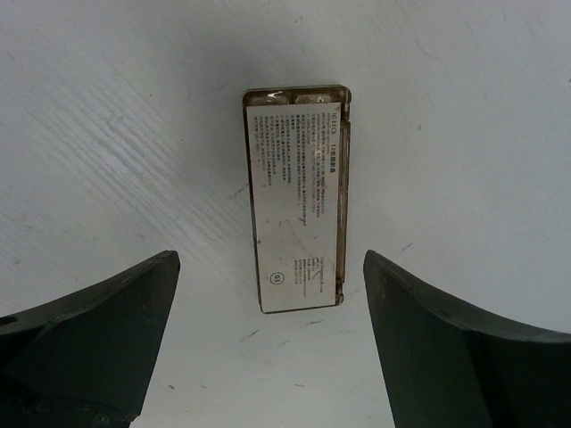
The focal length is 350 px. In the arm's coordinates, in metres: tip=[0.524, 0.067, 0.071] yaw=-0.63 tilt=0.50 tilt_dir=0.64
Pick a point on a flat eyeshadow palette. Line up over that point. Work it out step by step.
Flat eyeshadow palette: at (299, 201)
Spot straight below the gripper: (261, 219)
Offset right in the image ≈ 0.020 m
Offset up in the image ≈ 0.010 m
Image right, in the arm's axes = (cos(yaw), sin(yaw)) = (cos(-0.63), sin(-0.63)) = (0.808, -0.589)
Image up, in the arm's axes = (-sin(yaw), cos(yaw)) = (0.589, 0.808)
Move = offset right × image right + offset up × image up = 0.020 × (0.808, -0.589) + 0.010 × (0.589, 0.808) = (0.022, -0.004) m
Goal = tip + move = (0.524, 0.067) + (0.022, -0.004) = (0.546, 0.063) m
Length of the move = √(0.022² + (-0.004)²) = 0.022 m
Lined up to begin with (within 0.02 m)? 0.022 ≥ 0.02, so no
